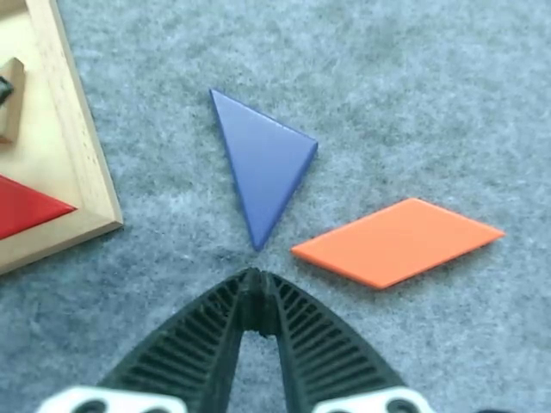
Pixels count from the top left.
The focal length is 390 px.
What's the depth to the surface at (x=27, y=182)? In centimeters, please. 15.0cm
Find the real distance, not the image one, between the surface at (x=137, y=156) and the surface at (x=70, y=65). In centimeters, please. 4.9cm
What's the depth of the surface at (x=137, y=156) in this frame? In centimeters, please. 15.3cm
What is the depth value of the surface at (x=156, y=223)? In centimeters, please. 14.7cm
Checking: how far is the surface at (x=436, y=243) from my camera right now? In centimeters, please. 13.4cm
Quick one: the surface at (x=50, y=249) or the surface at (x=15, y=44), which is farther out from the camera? the surface at (x=15, y=44)
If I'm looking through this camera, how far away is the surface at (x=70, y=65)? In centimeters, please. 16.1cm
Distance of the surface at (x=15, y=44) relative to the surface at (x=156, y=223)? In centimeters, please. 10.1cm
